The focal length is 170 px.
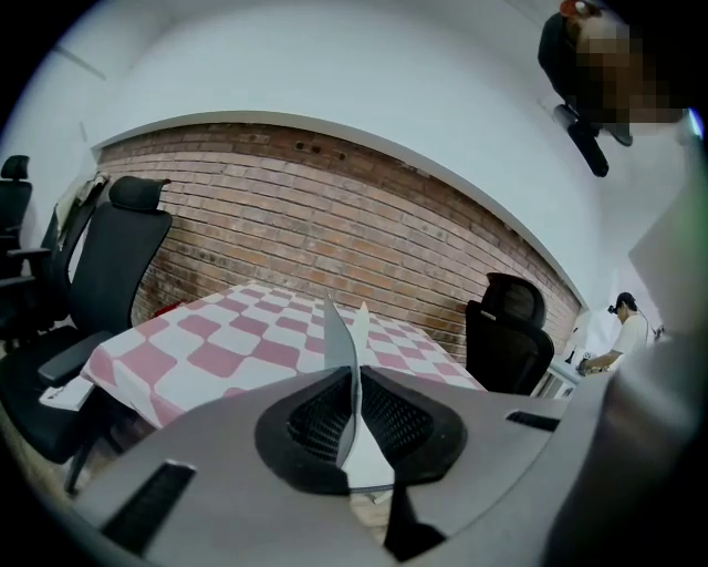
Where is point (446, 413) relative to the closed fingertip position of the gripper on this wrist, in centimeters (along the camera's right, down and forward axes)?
(2.7, -0.4, -6.1)

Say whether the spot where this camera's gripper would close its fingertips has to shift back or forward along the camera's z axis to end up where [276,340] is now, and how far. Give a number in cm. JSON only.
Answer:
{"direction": "forward", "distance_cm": 21.8}

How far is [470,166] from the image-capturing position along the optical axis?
1.756 feet

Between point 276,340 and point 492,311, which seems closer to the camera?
point 276,340

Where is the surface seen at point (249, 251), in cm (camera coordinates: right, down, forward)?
(-44.4, -13.4, 64.2)

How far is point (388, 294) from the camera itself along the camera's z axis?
0.730 metres

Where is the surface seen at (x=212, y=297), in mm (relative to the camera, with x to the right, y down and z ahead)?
(-394, 40, 388)

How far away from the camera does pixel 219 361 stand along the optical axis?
0.686ft

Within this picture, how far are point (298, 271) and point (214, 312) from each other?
383mm

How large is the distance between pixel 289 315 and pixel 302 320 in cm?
4.3

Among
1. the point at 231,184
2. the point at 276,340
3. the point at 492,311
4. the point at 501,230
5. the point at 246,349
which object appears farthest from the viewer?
the point at 501,230

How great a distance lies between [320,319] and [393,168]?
27.02 inches

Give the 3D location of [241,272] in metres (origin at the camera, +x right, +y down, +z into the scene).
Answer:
(-0.488, -0.045, 0.652)

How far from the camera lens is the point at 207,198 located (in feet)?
1.895

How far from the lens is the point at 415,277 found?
729mm

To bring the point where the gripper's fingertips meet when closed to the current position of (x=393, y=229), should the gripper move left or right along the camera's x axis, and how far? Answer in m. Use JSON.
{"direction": "right", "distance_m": 0.164}

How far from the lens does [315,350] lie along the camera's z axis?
1.122 ft

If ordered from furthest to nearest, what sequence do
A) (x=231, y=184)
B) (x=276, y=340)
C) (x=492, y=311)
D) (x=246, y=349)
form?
1. (x=231, y=184)
2. (x=492, y=311)
3. (x=276, y=340)
4. (x=246, y=349)

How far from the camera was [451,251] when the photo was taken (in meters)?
0.727

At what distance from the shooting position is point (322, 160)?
0.606 meters

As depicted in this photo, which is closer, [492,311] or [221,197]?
[492,311]

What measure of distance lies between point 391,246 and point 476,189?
46.1cm

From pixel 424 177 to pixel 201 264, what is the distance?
3.630ft

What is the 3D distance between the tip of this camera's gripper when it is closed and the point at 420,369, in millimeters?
362

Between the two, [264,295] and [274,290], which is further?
[274,290]

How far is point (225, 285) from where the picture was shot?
652 mm

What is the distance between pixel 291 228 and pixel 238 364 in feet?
1.828
